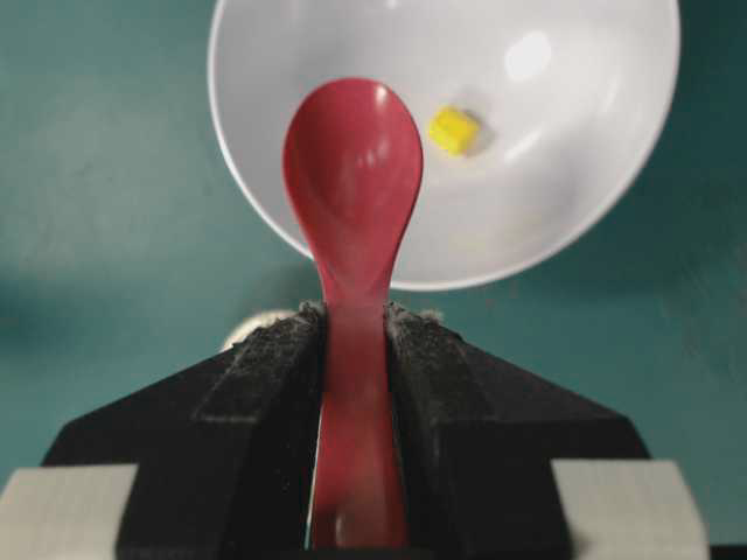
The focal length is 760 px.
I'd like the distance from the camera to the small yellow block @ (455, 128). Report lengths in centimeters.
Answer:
It's about 29.3 cm away.
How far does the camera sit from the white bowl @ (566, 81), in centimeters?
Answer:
It's roughly 27.6 cm from the lens.
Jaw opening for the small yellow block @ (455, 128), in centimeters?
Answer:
It's about 1.8 cm across.
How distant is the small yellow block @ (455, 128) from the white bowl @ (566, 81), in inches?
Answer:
Straight line: 1.7 in.
